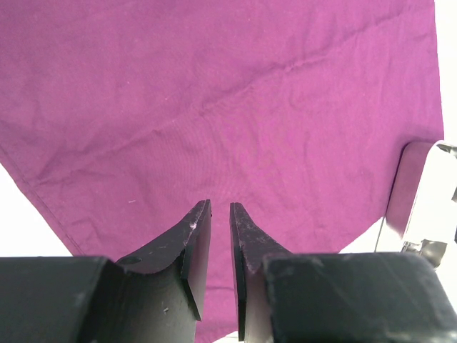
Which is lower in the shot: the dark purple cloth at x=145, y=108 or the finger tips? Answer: The finger tips are lower in the shot.
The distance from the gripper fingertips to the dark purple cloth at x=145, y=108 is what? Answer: I'd put it at 182 mm.
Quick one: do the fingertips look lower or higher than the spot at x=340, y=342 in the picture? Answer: The fingertips are higher in the picture.
